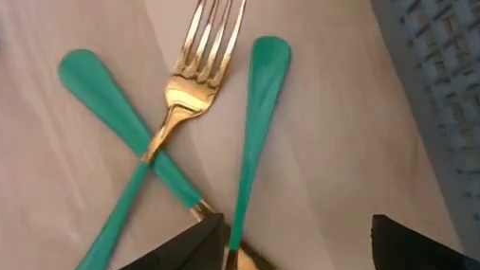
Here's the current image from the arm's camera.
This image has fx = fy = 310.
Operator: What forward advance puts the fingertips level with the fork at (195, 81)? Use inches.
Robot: 2.6 inches
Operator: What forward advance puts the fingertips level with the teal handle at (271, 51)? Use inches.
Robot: 2.8 inches
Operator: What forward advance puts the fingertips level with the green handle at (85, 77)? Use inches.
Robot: 2.6 inches
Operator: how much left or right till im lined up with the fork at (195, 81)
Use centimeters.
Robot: left 4.9 centimeters
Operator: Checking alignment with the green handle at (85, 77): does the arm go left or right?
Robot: left
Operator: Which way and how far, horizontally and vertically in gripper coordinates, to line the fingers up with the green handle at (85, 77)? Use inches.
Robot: left 4.1 inches, then up 1.8 inches
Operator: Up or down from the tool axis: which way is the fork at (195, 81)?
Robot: up
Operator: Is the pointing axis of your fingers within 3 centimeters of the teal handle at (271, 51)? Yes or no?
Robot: no
